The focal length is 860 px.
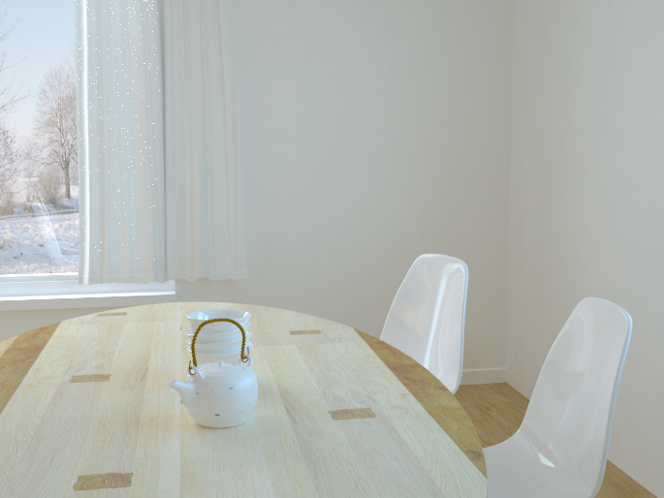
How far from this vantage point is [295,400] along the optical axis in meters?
1.86

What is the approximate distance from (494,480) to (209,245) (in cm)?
229

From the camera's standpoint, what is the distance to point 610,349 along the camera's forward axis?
1.99 m

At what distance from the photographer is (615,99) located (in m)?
3.30

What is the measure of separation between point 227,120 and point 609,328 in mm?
2462

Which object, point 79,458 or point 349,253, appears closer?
point 79,458

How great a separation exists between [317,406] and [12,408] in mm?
644

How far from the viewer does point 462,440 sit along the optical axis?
5.28 feet

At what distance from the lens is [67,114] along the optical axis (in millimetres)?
4084

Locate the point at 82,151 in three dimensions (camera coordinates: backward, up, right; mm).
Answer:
(-4002, 453, -1158)

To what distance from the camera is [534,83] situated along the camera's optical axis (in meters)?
4.05

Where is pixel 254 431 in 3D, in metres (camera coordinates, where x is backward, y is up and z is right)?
(-1.67, -0.35, -0.15)

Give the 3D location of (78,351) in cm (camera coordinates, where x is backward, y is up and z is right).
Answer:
(-230, -27, -68)

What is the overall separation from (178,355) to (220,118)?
2.01 meters

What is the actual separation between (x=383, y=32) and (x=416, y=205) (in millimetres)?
873

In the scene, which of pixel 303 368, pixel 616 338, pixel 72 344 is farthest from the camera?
pixel 72 344

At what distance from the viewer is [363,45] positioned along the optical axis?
165 inches

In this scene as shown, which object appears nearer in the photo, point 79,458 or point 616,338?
point 79,458

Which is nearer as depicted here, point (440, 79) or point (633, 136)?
point (633, 136)

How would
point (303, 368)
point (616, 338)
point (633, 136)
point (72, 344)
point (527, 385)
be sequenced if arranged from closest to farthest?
point (616, 338) → point (303, 368) → point (72, 344) → point (633, 136) → point (527, 385)

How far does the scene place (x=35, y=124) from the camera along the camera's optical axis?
13.3 feet

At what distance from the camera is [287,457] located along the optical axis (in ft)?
5.02

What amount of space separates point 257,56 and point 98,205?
1030mm
